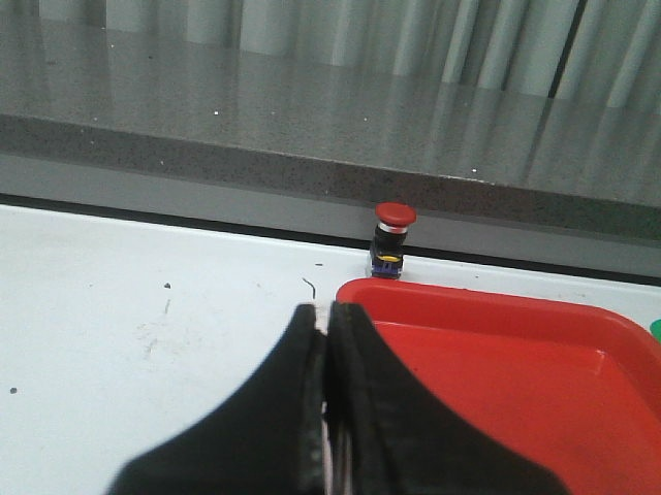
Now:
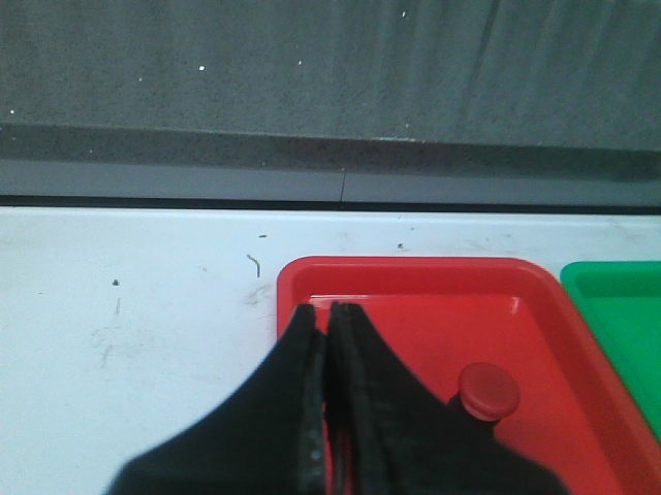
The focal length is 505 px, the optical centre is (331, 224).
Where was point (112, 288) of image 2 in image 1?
[163, 289]
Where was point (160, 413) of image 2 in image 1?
[202, 409]
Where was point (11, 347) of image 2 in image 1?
[52, 328]
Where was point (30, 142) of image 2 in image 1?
[106, 148]
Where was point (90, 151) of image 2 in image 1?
[161, 162]
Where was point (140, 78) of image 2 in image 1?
[216, 112]
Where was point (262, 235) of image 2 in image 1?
[319, 264]
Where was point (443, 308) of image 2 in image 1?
[517, 351]
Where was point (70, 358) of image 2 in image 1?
[112, 345]
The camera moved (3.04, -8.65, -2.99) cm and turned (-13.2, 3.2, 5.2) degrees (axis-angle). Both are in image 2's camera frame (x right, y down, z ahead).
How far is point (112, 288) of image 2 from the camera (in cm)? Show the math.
Same point in image 1: (163, 289)
Lens distortion: small
With the camera's turn undone = (163, 289) rotated by (13.2, -3.2, -5.2) degrees = (134, 189)
Shift in y = 189 - 288 = -99 px
Pixels from centre = 189 - 224 = -35 px
Depth = (focal length × move down - pixels from centre × move ahead) / shift = (505 × (-8.65) - (-35) × (-2.99)) / (-99) = (-4368.25 - 104.65) / (-99) = -4472.9 / (-99) = 45.2 cm
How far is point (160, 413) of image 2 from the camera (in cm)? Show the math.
Same point in image 1: (202, 409)
Lens distortion: small
With the camera's turn undone = (202, 409) rotated by (13.2, -3.2, -5.2) degrees = (191, 299)
Shift in y = 299 - 413 = -114 px
Pixels from centre = 299 - 224 = 75 px
Depth = (focal length × move down - pixels from centre × move ahead) / shift = (505 × (-8.65) - 75 × (-2.99)) / (-114) = (-4368.25 - (-224.25)) / (-114) = -4144 / (-114) = 36.4 cm
